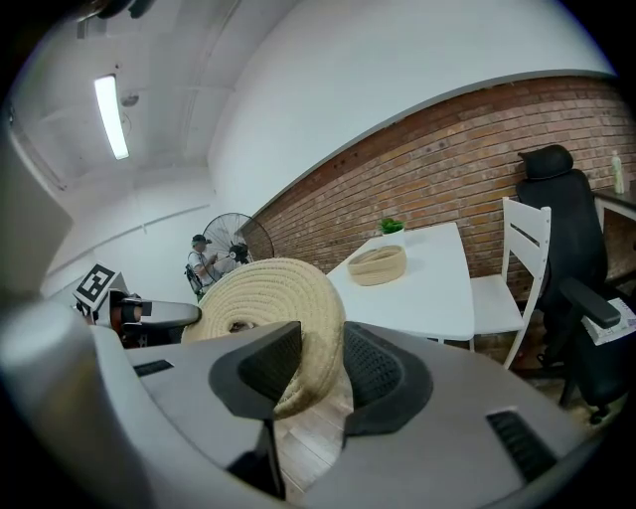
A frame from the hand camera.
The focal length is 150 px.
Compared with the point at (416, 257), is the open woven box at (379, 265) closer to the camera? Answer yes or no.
Yes.
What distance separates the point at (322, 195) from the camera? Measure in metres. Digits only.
1.263
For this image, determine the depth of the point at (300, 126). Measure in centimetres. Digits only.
96.4
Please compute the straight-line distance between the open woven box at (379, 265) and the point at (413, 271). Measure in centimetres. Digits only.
13.0
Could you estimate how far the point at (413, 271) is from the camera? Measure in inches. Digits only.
18.1
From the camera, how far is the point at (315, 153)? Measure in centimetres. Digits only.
99.3
